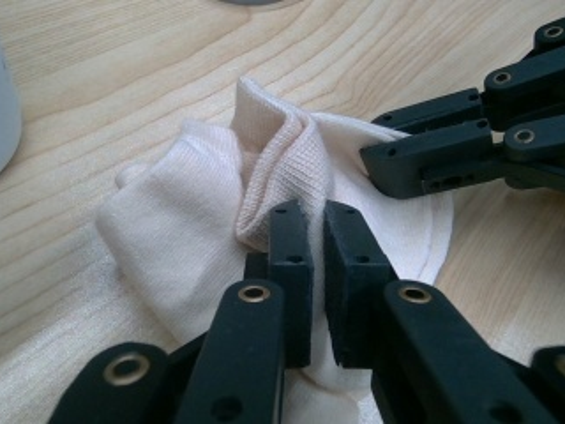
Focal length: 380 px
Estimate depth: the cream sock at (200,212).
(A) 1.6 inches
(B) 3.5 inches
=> (B)
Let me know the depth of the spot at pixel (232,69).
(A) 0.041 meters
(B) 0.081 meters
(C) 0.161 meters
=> (C)
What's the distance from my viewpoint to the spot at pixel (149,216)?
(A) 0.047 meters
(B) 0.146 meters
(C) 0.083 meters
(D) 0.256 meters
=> (C)
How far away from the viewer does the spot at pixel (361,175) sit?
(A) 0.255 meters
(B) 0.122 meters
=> (B)
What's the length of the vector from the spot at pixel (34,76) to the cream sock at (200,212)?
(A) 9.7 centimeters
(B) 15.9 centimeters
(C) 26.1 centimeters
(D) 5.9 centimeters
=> (A)
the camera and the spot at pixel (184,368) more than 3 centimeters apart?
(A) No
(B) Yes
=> (B)
